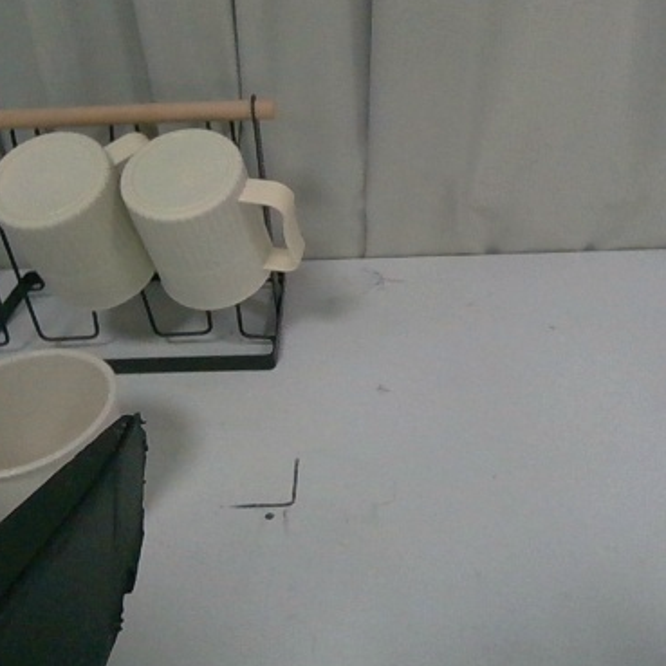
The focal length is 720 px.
- vertical aim offset for the cup at x=17, y=419, gripper frame (millimeters): down by 211
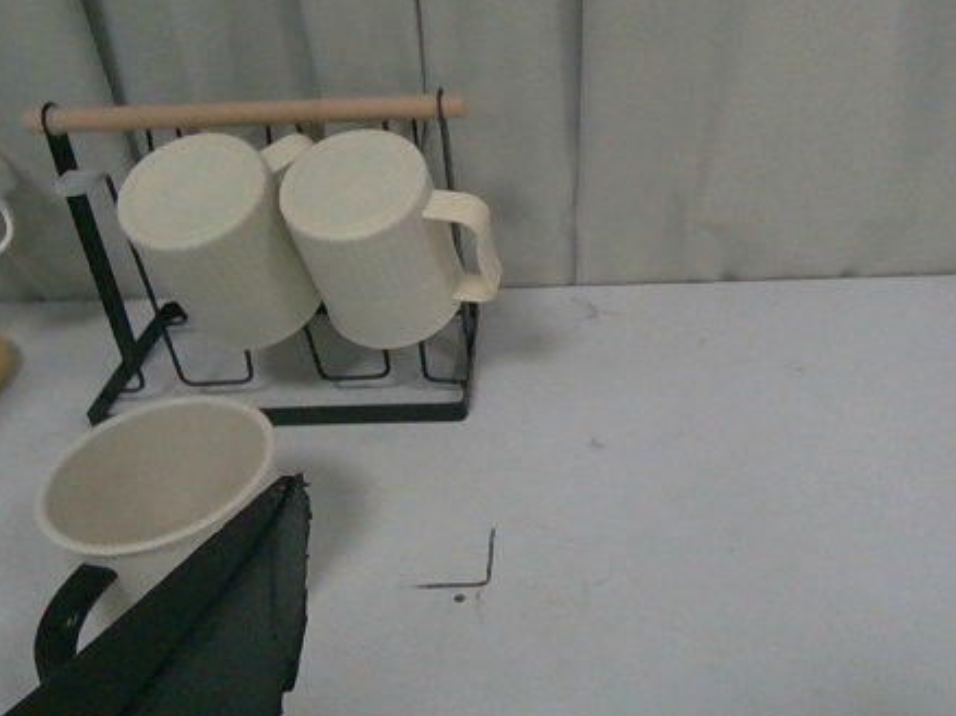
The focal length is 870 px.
- vertical aim offset for the cup at x=153, y=483, gripper frame (millimeters): down by 212
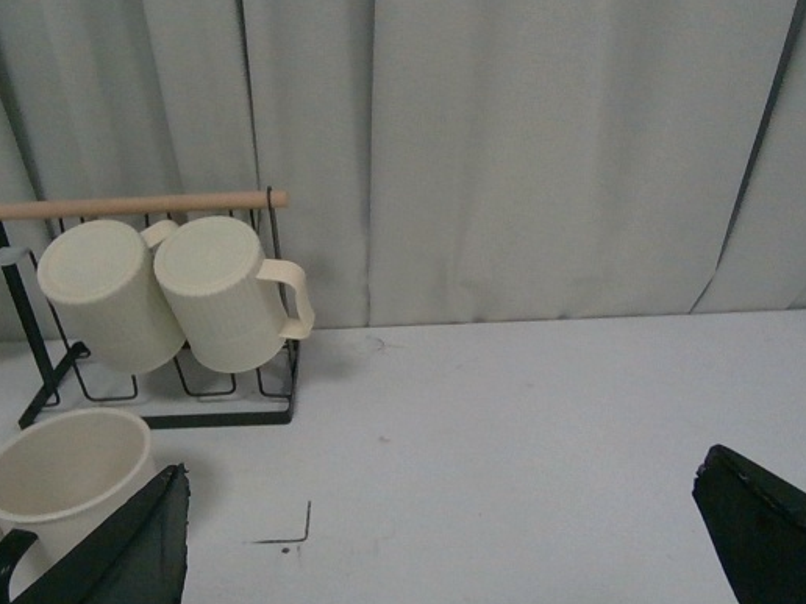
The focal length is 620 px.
- vertical aim offset for the cup at x=61, y=486, gripper frame (millimeters): down by 221
